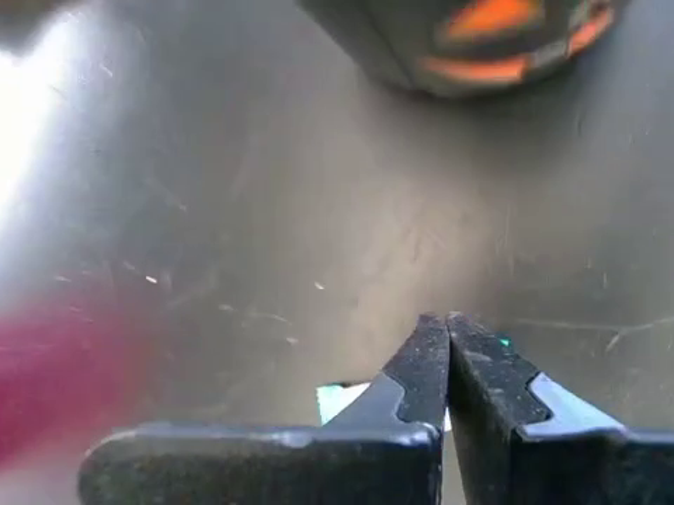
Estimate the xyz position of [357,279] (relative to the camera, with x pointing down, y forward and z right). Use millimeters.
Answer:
(14, 225, 11)

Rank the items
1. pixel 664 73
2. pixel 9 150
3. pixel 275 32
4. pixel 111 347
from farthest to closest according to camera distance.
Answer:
pixel 9 150 → pixel 111 347 → pixel 275 32 → pixel 664 73

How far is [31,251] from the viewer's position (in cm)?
29.4

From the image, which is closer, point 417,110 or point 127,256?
point 417,110

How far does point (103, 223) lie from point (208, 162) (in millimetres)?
76

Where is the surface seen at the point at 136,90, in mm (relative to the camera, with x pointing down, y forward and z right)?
(-92, 272, -113)

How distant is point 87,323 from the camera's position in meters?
0.278

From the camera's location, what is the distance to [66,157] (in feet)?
0.942

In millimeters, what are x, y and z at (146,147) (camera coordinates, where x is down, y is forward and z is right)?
(-59, 268, -106)

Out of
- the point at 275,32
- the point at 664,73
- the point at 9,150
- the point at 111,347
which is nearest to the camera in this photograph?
the point at 664,73

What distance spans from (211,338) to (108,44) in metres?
0.182

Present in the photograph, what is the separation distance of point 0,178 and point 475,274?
29.4cm

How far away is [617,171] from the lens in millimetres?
187

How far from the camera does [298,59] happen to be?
9.41 inches

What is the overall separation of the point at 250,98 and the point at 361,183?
7.8 centimetres

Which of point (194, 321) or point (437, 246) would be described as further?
point (194, 321)

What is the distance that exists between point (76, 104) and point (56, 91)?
0.056 feet

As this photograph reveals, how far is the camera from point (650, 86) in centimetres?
18.4

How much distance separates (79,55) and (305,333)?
215mm

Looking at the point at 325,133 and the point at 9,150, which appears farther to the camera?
the point at 9,150

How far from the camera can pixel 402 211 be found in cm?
21.8

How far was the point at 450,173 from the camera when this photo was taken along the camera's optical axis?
21.1 cm

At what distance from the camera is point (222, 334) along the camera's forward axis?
24.9 cm
